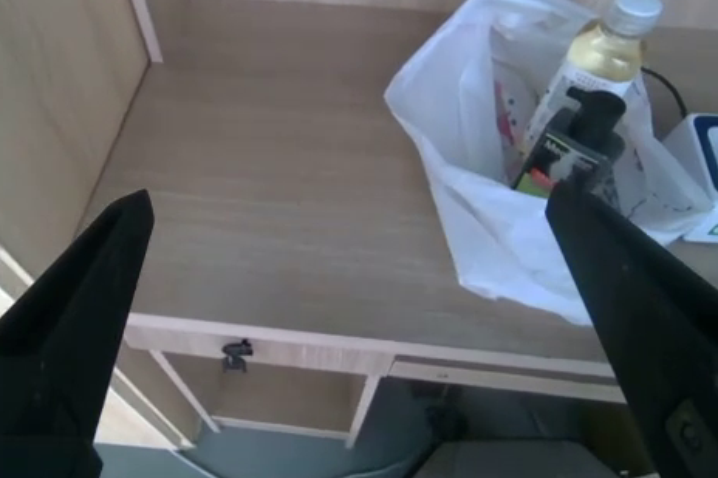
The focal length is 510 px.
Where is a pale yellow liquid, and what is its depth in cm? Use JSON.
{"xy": [604, 53], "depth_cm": 41.7}
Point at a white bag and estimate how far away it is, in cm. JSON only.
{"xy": [488, 61], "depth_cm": 53.8}
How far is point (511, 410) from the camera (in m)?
1.052
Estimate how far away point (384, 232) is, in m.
0.483
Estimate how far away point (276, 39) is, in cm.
64.3
